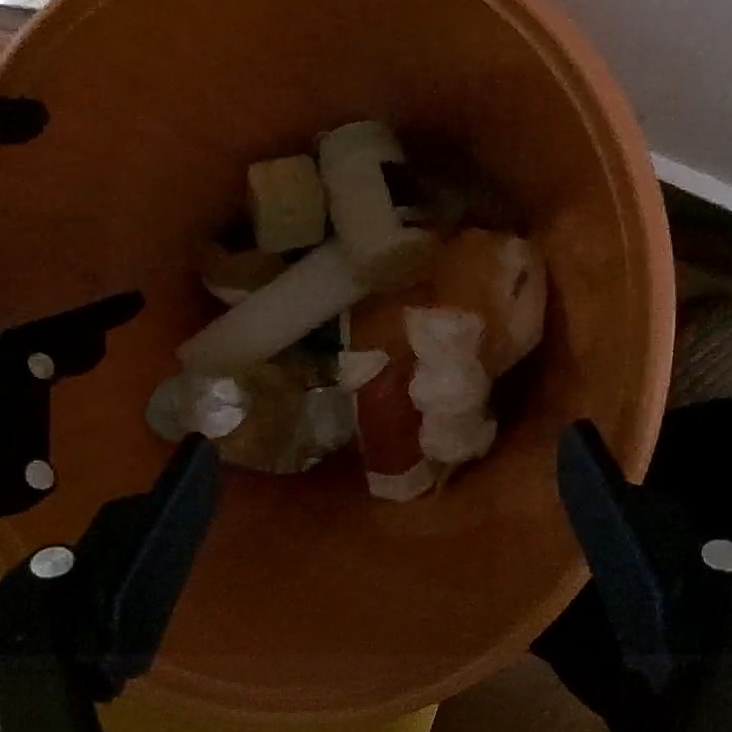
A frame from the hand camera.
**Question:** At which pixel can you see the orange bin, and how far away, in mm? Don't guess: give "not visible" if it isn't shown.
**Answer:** (284, 591), 222 mm

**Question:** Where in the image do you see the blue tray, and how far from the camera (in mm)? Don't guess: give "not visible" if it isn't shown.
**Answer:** not visible

